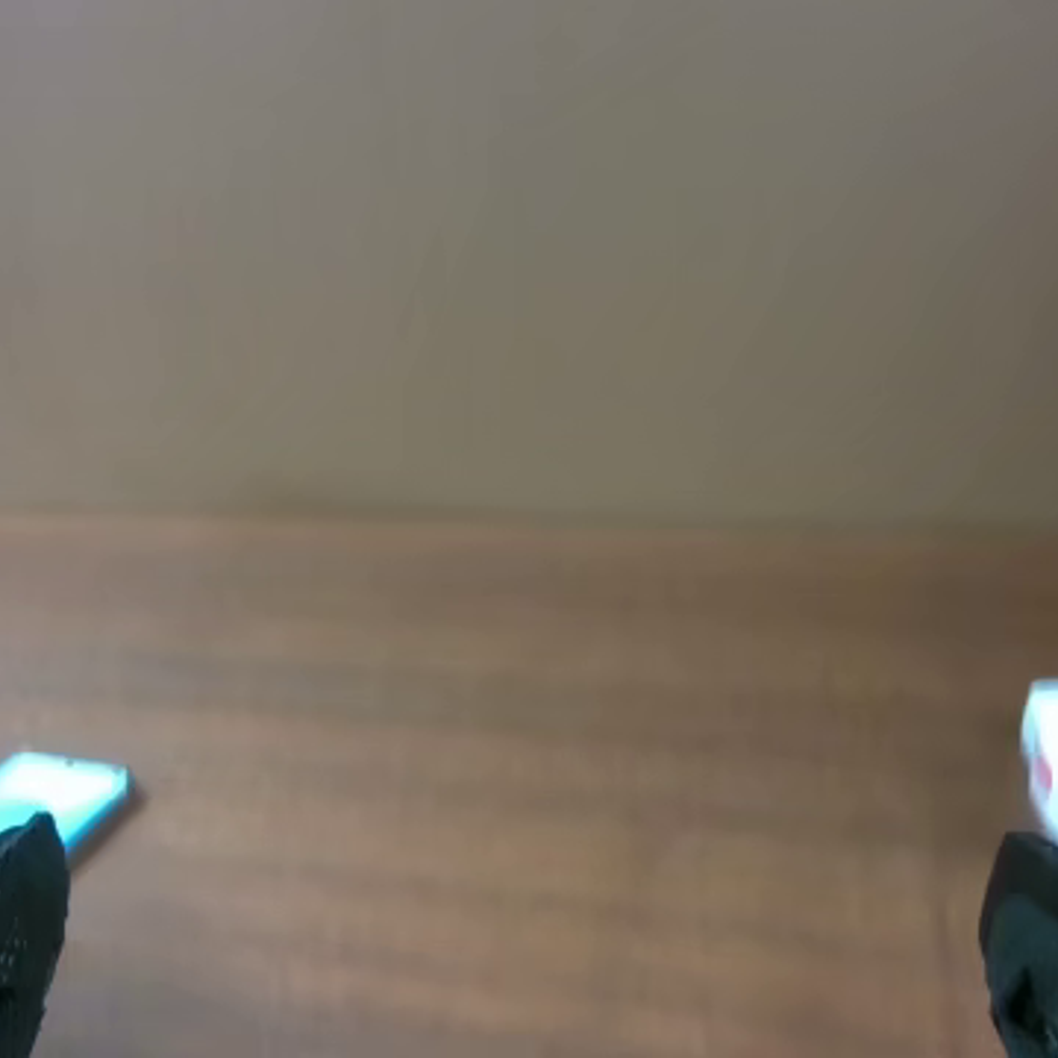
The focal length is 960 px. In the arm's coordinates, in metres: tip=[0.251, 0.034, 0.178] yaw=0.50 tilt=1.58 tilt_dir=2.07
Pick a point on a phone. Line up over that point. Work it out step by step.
Phone: at (69, 789)
Spot straight below the gripper: below the image
Gap right in the image ≈ -0.207 m
Gap up in the image ≈ 0.250 m
Image right, in the arm's axes = (cos(yaw), sin(yaw)) = (cos(0.50), sin(0.50)) = (0.878, 0.479)
Image up, in the arm's axes = (-sin(yaw), cos(yaw)) = (-0.479, 0.878)
Move = gap right * image right + gap up * image up = -0.207 * (0.878, 0.479) + 0.250 * (-0.479, 0.878) = (-0.301, 0.120) m
Target = tip + move = (0.251, 0.034) + (-0.301, 0.120) = (-0.050, 0.154) m
Length of the move = sqrt((-0.301)^2 + 0.120^2) = 0.324 m
Lined up before moving (within 0.02 m)? 0.324 >= 0.02, so no
